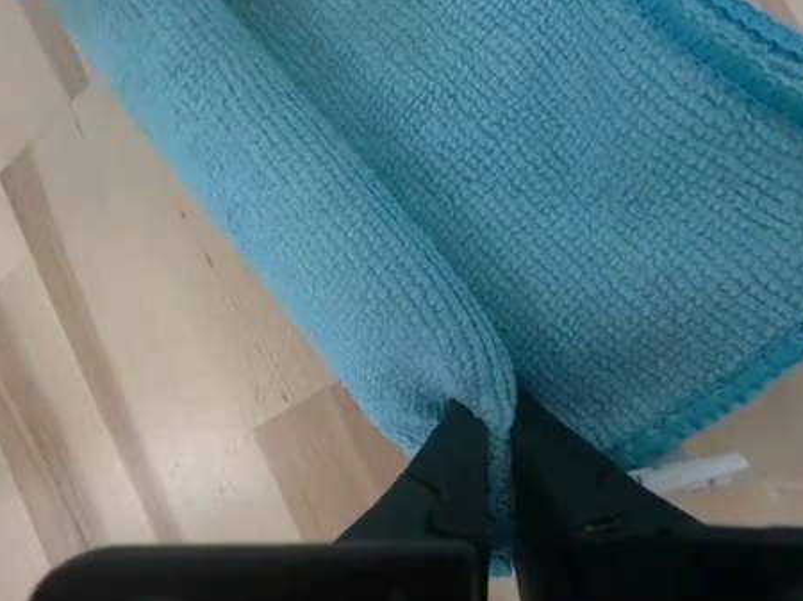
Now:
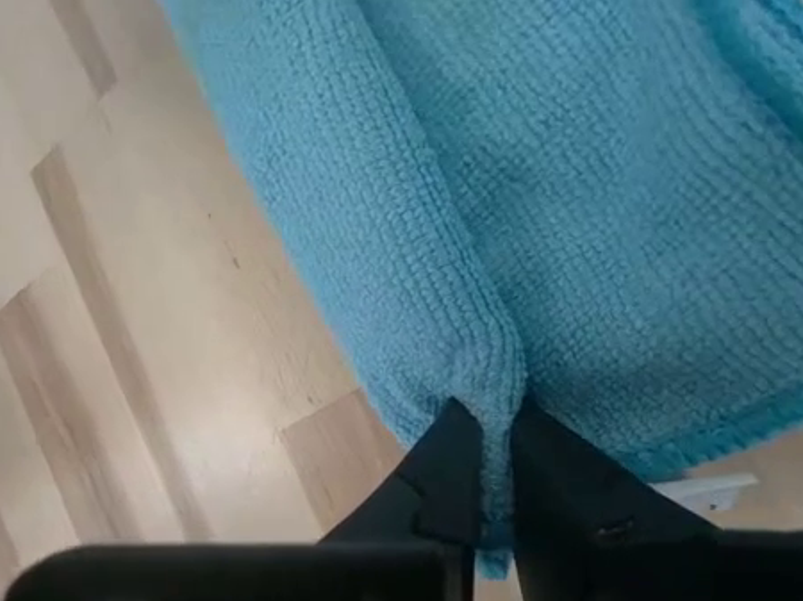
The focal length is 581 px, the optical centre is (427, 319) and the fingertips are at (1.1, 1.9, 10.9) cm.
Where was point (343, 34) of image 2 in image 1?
[263, 82]
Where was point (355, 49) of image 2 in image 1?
[277, 93]
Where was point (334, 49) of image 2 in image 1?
[259, 96]
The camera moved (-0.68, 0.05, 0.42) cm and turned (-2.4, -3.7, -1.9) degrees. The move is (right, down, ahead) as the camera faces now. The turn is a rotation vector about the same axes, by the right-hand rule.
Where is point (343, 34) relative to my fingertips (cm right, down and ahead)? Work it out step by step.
In image 1: (263, 82)
Lens distortion: small
Without the rotation = (263, 82) rotated by (2.4, 3.7, 1.9) degrees = (309, 52)
Parallax in x = 309 - 343 = -34 px
Pixels from centre = 309 - 427 = -118 px
Depth = (focal length · move right - pixels from centre · move ahead) / parallax = (581 · (-0.68) - (-118) · 0.42) / (-34) = (-395.08 - (-49.56)) / (-34) = -345.52 / (-34) = 10.2 cm
Right of the camera = (x - centre x) · depth / focal length = (343 - 427) · 10.2 / 581 = -1.5 cm
Down from the camera = (y - centre y) · depth / focal length = (34 - 319) · 10.2 / 581 = -5.0 cm
Offset = (right, down, depth) - fingertips = (-1.5, -5.0, 10.2) - (1.1, 1.9, 10.9) = (-2.6, -6.9, -0.7) cm
If I closed now, would that point be between the fingertips? no
